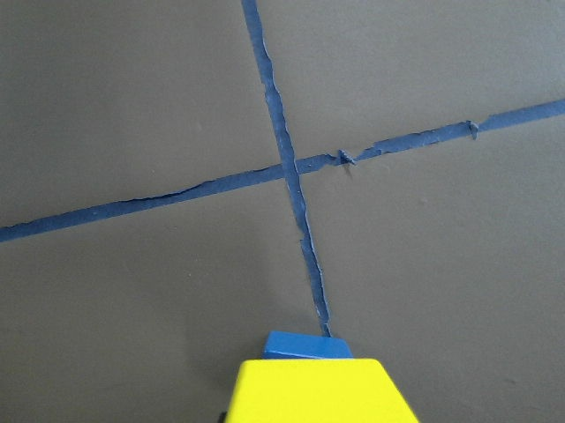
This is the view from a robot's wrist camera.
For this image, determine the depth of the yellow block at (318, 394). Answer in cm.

Depth: 12.6 cm.

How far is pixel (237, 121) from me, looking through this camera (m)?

The depth is 0.280 m.

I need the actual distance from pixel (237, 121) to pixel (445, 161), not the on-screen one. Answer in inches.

Around 5.6 in.

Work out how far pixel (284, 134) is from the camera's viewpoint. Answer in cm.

About 27.8 cm.

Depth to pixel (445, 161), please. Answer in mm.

The camera is 274 mm from pixel (445, 161).

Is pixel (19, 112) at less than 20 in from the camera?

Yes.

